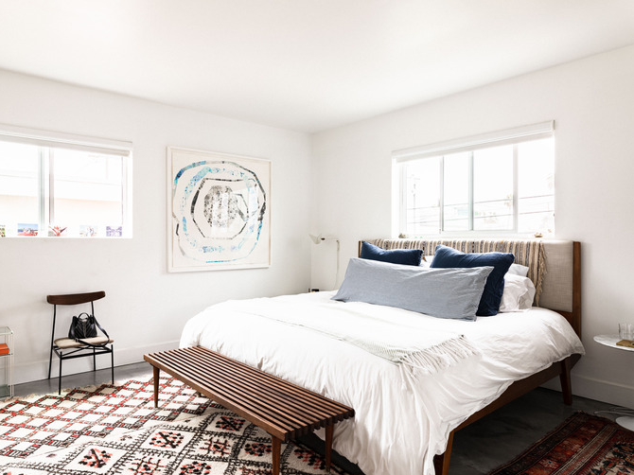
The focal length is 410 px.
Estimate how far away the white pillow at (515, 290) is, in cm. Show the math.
Edges: (510, 273), (510, 312)
Real span ≈ 31.1 cm
Apparent span = 312 − 273 = 39 px
Distance from the camera = focal length × real span / apparent span = 410 × 31.1 / 39 = 326.9 cm
